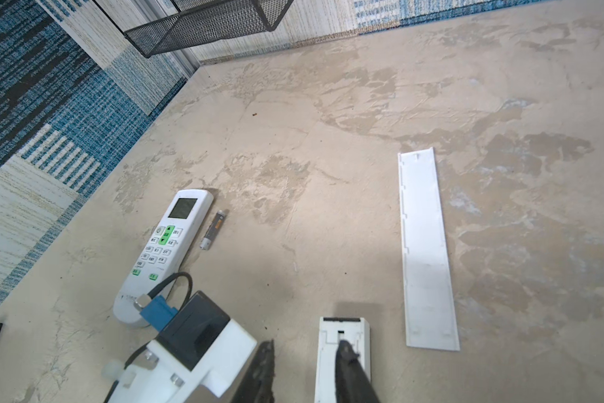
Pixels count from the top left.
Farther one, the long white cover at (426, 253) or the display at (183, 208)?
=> The display
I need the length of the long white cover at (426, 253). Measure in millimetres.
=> 149 mm
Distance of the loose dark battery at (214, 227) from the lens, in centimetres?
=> 29.0 cm
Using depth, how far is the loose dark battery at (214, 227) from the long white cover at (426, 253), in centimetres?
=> 21.0 cm
